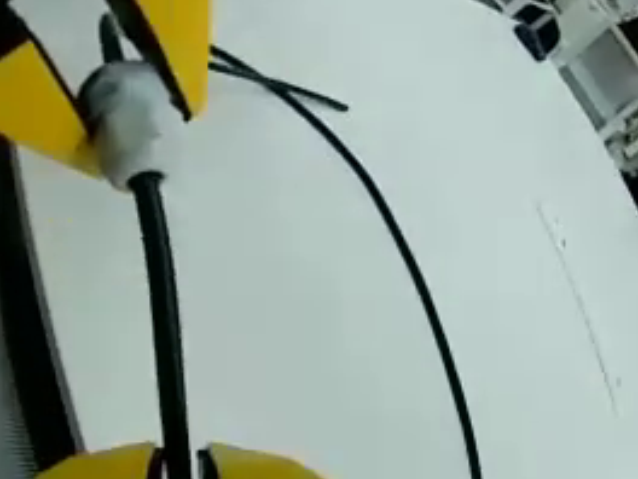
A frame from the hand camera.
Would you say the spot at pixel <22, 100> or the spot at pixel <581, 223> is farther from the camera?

spot at pixel <581, 223>

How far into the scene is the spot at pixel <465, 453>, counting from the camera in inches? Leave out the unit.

13.8

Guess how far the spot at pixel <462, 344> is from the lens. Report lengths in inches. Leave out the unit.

15.8

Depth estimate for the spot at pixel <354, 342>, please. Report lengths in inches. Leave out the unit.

13.1

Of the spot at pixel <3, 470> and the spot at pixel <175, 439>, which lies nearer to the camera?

spot at pixel <175, 439>

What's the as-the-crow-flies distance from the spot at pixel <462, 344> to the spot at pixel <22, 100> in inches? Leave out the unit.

14.8

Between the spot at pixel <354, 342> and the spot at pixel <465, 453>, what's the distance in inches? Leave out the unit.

5.2

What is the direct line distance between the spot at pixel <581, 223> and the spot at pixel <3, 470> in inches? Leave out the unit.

29.9

